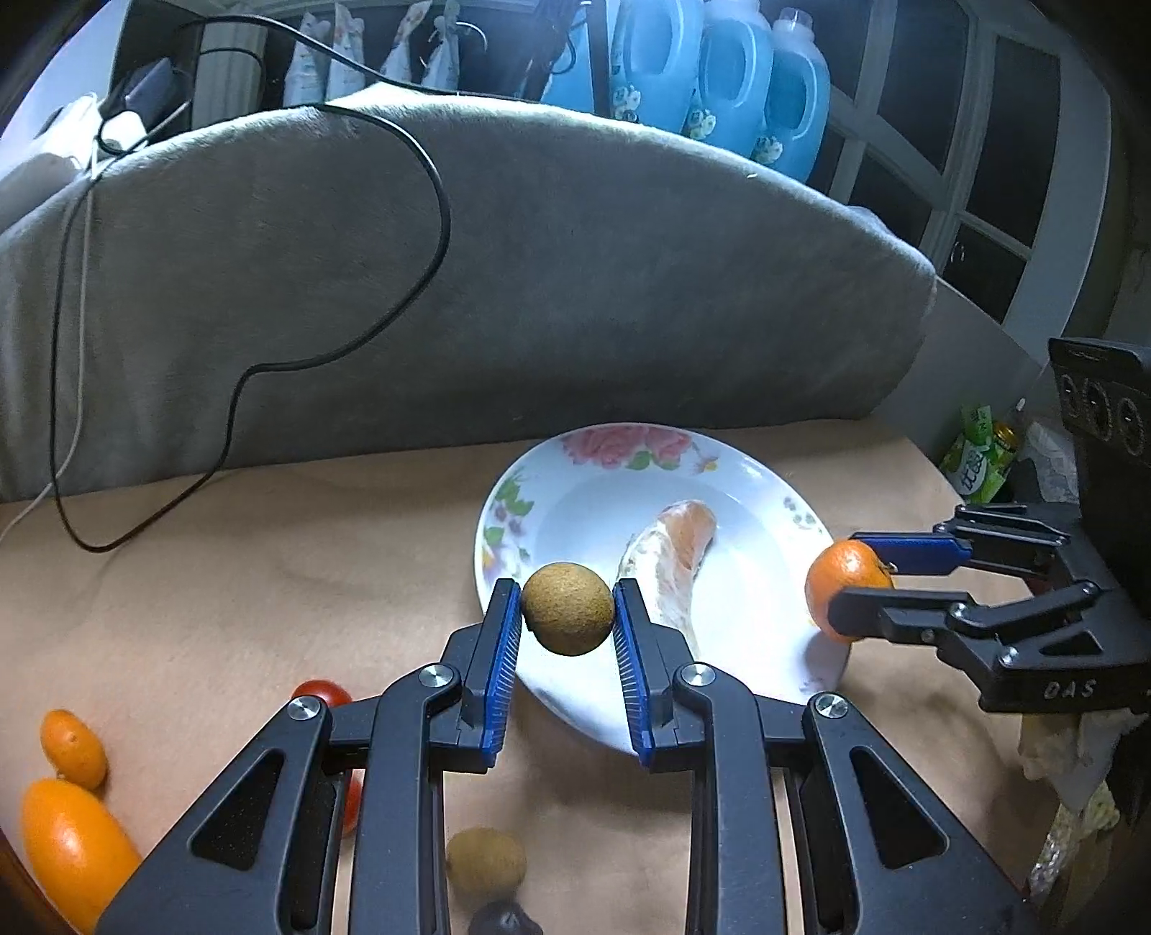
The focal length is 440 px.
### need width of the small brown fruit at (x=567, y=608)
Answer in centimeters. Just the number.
2

